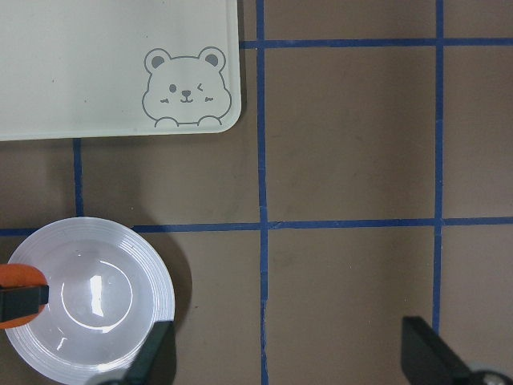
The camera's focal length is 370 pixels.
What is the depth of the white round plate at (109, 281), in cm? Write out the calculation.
Physical size ≈ 22.1 cm
Edges: (24, 358), (139, 236)
Size in the image = √((139 − 24)² + (358 − 236)²) = 168 px
Distance from the camera = focal length × physical size ÷ size in the image = 370 × 22.1 ÷ 168 = 48.7 cm
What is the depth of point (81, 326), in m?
0.507
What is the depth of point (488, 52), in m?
0.492
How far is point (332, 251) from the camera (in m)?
0.510
